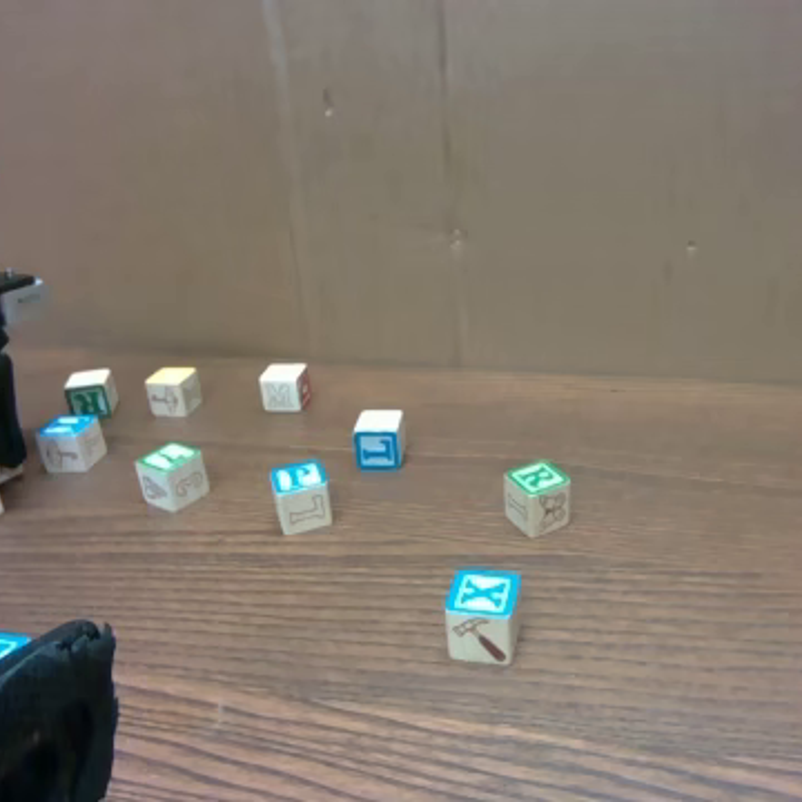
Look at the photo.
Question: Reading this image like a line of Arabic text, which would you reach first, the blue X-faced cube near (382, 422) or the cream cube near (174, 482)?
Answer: the blue X-faced cube

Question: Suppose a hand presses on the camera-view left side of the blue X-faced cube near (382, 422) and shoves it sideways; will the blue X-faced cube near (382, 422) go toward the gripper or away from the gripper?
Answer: toward the gripper

